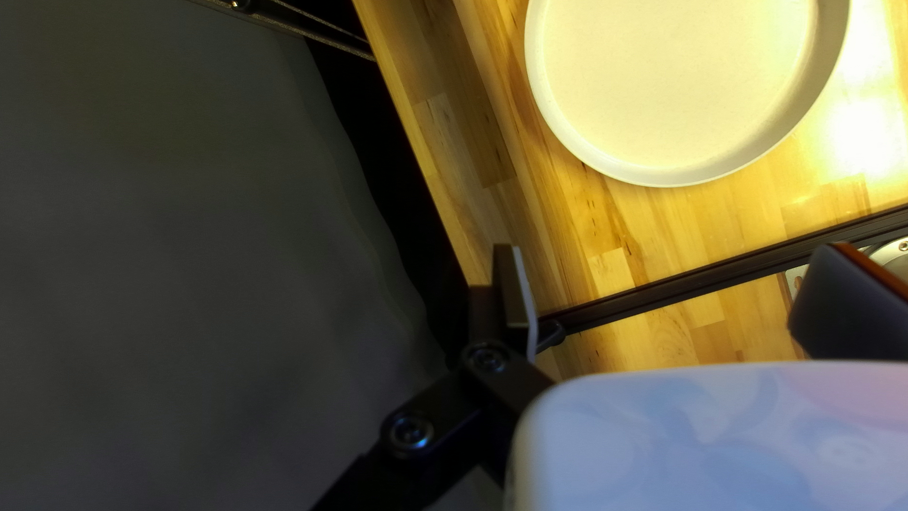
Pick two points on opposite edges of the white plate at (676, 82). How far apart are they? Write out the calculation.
Physical size ≈ 22.7 cm
Edge pixels: (533, 93), (819, 93)
Size in pixels = 819 - 533 = 286 px
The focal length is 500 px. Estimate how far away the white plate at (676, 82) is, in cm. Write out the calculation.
Distance = focal length * physical size / size in pixels = 500 * 22.7 / 286 = 39.7 cm
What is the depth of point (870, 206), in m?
0.44
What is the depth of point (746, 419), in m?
0.07
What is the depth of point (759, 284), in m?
0.48
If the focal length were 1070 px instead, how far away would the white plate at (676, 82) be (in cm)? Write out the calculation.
Distance = focal length * physical size / size in pixels = 1070 * 22.7 / 286 = 84.9 cm
